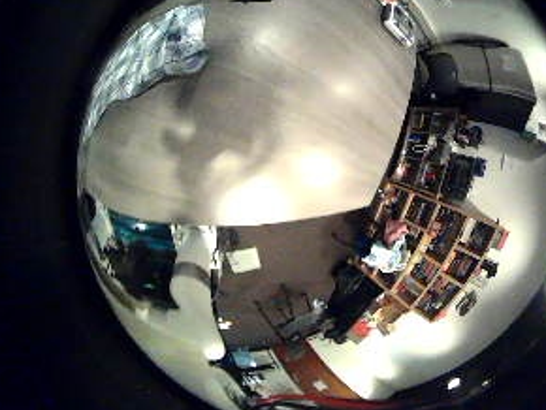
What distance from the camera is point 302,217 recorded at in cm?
38.5

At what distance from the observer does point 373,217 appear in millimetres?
1689

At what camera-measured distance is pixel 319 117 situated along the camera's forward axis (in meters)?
0.270

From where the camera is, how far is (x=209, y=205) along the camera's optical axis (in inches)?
12.36

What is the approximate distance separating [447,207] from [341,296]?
2.228 meters

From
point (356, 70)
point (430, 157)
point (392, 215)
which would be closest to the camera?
point (356, 70)

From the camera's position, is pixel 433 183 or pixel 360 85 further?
pixel 433 183

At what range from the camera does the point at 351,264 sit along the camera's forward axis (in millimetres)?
1948

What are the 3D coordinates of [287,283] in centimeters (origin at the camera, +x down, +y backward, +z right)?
(99.3, -176.0, 11.3)

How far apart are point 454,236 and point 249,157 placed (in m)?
2.172

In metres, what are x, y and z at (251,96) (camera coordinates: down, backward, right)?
(-0.197, -0.231, -0.058)

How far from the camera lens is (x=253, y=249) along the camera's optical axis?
1381 millimetres

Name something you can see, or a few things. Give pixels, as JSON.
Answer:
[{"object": "dark case", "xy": [479, 81]}]

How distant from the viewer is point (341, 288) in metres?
1.654

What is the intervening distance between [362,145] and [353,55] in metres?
0.268

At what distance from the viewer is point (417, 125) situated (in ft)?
3.269

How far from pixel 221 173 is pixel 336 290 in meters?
2.861

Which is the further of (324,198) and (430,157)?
(430,157)
